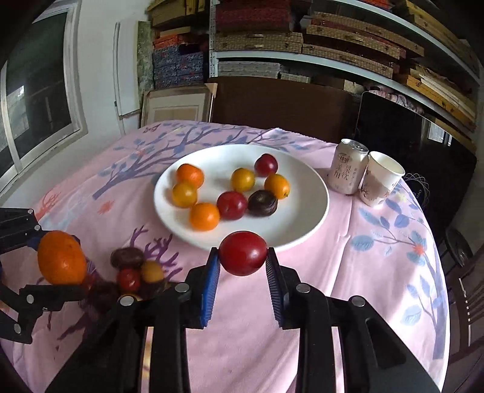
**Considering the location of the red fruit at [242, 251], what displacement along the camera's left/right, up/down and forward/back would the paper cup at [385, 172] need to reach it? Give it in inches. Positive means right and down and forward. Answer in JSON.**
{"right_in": -8.8, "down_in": 3.1, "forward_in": -4.7}

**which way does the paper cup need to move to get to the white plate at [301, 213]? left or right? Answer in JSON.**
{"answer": "left"}

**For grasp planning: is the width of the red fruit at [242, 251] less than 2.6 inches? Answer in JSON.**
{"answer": true}

